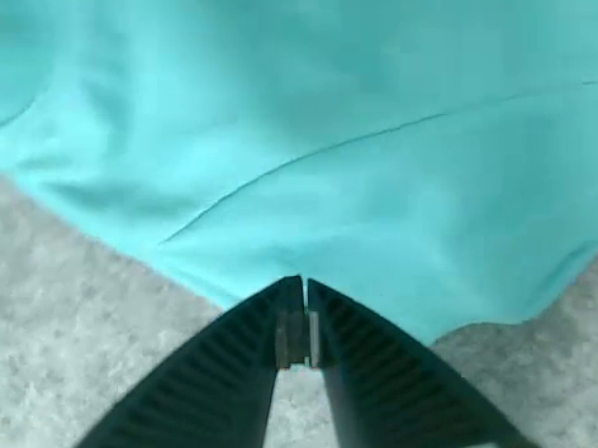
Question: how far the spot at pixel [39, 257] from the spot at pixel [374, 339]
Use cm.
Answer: roughly 11.9 cm

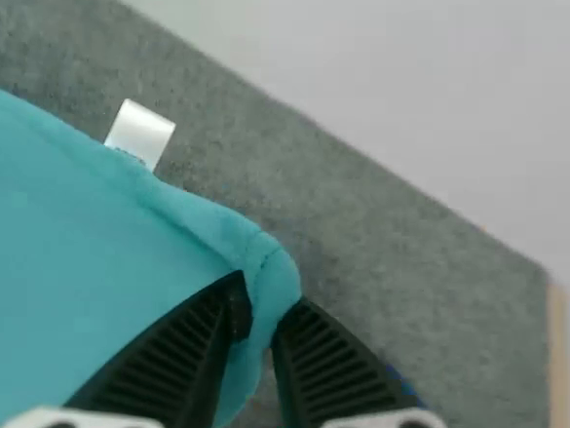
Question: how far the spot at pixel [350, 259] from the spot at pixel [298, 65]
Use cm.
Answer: roughly 22.8 cm

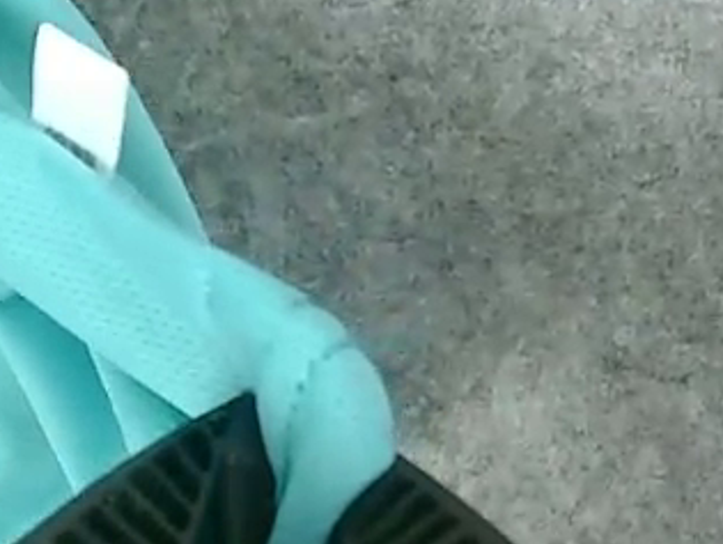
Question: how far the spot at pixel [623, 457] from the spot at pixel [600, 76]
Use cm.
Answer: roughly 9.7 cm

